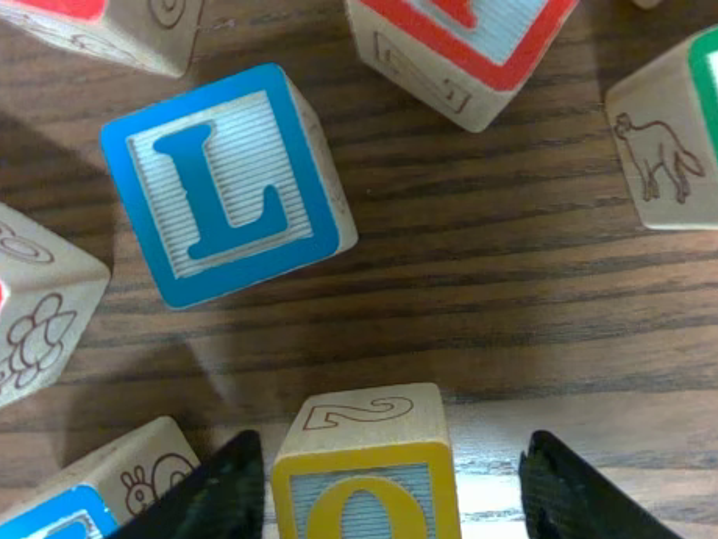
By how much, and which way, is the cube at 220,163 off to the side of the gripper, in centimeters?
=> 2.4 centimetres to the left
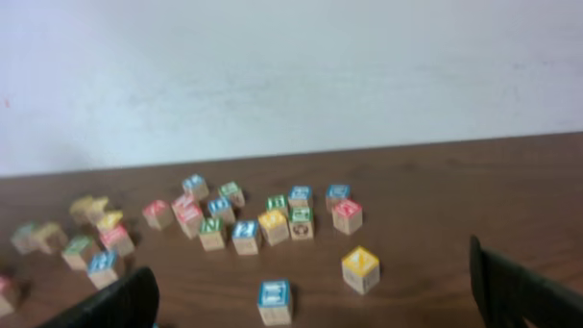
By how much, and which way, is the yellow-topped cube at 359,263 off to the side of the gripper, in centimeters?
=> 5.9 centimetres to the right
